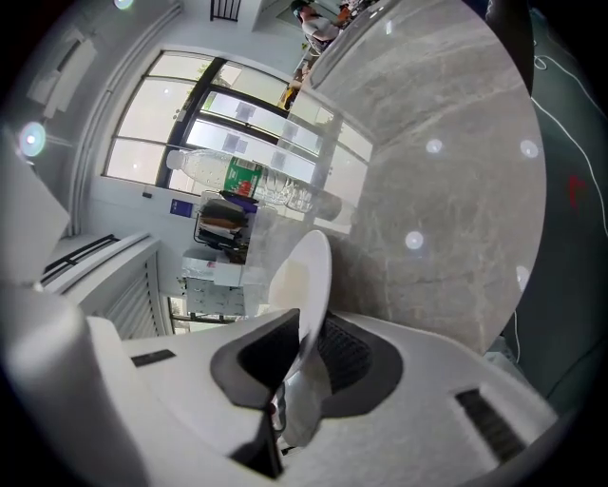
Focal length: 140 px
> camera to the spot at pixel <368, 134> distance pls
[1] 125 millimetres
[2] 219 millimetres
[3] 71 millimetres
1
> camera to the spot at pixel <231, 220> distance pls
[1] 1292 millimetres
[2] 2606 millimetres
2
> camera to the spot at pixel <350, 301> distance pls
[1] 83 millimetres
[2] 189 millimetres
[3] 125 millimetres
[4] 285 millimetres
3
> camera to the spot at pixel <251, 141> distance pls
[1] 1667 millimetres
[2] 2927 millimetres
2
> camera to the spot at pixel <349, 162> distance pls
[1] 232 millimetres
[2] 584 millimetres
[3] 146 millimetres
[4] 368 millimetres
3
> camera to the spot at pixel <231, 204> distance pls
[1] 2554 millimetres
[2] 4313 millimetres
1
